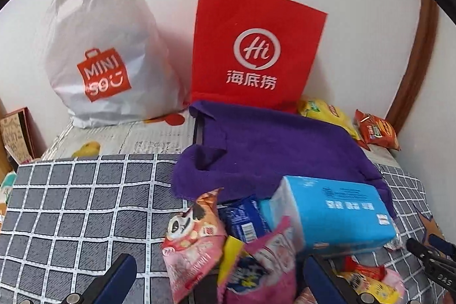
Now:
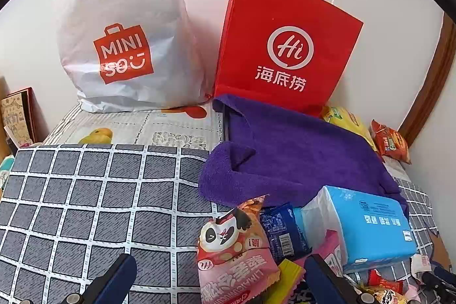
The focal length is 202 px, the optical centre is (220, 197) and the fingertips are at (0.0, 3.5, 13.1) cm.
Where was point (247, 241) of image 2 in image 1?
[202, 229]
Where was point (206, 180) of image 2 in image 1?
[176, 180]
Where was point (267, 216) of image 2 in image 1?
[231, 208]
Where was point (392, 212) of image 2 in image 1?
[363, 197]
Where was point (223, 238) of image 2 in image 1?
[183, 228]
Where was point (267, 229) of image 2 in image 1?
[229, 219]
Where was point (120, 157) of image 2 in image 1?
[106, 166]
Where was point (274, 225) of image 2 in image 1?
[236, 215]
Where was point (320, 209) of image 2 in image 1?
[282, 198]
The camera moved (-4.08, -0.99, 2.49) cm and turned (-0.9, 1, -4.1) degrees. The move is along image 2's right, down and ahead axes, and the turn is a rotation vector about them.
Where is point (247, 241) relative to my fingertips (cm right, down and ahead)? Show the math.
Match in image 1: (202, 229)
Lens distortion: small
With the camera's turn undone = (202, 229) rotated by (0.9, -1, 4.1) degrees = (196, 224)
Shift in x = 196 - 247 = -51 px
Pixels from centre = 196 - 220 = -24 px
Depth = (focal length * move right - pixels from centre * move ahead) / shift = (202 * (-4.08) - (-24) * 2.49) / (-51) = (-824.16 - (-59.76)) / (-51) = -764.4 / (-51) = 15.0 cm
Right of the camera = (x - centre x) * depth / focal length = (247 - 220) * 15.0 / 202 = 2.0 cm
Down from the camera = (y - centre y) * depth / focal length = (241 - 197) * 15.0 / 202 = 3.3 cm
From the fingertips = (right, down, depth) - fingertips = (2.0, 3.3, 15.0) - (0.0, 3.5, 13.1) = (2.0, -0.2, 1.9) cm
Between the fingers? no
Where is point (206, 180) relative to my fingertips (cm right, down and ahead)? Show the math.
Match in image 1: (176, 180)
Lens distortion: small
With the camera's turn undone = (176, 180) rotated by (0.9, -1, 4.1) degrees = (174, 173)
Shift in x = 174 - 206 = -32 px
Pixels from centre = 174 - 220 = -46 px
Depth = (focal length * move right - pixels from centre * move ahead) / shift = (202 * (-4.08) - (-46) * 2.49) / (-32) = (-824.16 - (-114.54)) / (-32) = -709.62 / (-32) = 22.2 cm
Right of the camera = (x - centre x) * depth / focal length = (206 - 220) * 22.2 / 202 = -1.5 cm
Down from the camera = (y - centre y) * depth / focal length = (180 - 197) * 22.2 / 202 = -1.9 cm
From the fingertips = (right, down, depth) - fingertips = (-1.5, -1.9, 22.2) - (0.0, 3.5, 13.1) = (-1.5, -5.4, 9.1) cm
Between the fingers? no
